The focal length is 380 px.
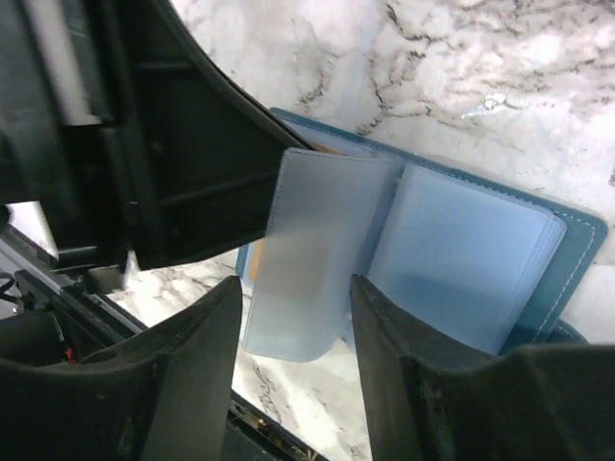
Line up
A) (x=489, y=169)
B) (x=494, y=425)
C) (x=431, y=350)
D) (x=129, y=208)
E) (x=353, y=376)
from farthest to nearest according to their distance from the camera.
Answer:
(x=353, y=376) → (x=489, y=169) → (x=129, y=208) → (x=431, y=350) → (x=494, y=425)

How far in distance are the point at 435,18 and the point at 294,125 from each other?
78mm

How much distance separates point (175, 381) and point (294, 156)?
0.273 ft

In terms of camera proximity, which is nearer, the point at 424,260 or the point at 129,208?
the point at 129,208

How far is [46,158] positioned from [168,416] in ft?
0.22

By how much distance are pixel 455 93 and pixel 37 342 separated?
16.49 inches

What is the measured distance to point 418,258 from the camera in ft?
0.54

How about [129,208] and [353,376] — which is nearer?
[129,208]

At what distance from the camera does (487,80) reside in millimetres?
147

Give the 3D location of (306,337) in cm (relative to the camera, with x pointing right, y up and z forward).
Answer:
(0.0, -4.6, 16.4)

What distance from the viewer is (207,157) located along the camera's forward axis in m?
0.12

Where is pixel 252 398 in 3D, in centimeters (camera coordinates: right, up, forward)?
(-3.8, -11.5, 25.8)

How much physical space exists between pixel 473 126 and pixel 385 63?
48mm

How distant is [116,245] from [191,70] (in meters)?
0.06

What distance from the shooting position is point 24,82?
83 mm

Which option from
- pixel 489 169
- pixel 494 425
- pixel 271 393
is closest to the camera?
pixel 494 425

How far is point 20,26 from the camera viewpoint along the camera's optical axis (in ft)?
0.26

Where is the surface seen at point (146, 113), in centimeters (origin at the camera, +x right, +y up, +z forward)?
(-4.5, 3.3, 10.7)

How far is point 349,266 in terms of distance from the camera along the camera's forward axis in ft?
0.54

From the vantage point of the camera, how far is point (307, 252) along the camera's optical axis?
0.15 m

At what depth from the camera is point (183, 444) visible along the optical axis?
0.08 metres

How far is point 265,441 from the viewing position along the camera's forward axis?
268 mm

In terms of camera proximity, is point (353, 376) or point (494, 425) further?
point (353, 376)
